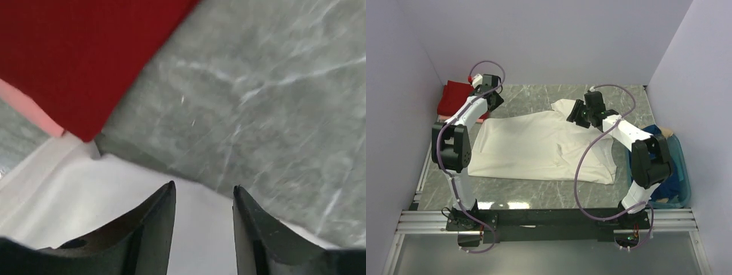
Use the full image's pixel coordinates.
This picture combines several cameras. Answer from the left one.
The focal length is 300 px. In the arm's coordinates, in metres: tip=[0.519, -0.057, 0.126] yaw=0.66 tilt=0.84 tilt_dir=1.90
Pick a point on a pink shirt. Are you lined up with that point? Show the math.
Pink shirt: pixel (22, 95)
Going straight down, the gripper lands at: (167, 165)
Gap right in the picture ≈ -0.100 m
Gap up in the picture ≈ 0.052 m
Picture right, in the arm's axes = (cos(yaw), sin(yaw)) = (cos(0.66), sin(0.66)) = (0.790, 0.613)
Picture up, in the arm's axes = (-sin(yaw), cos(yaw)) = (-0.613, 0.790)
Move = gap right · picture right + gap up · picture up = -0.100 · (0.790, 0.613) + 0.052 · (-0.613, 0.790) = (-0.111, -0.020) m
Target = tip + move = (0.519, -0.057) + (-0.111, -0.020) = (0.408, -0.077) m
Length of the move = √((-0.111)² + (-0.020)²) = 0.113 m
Lined up (within 0.02 m)? 0.113 ≥ 0.02, so no
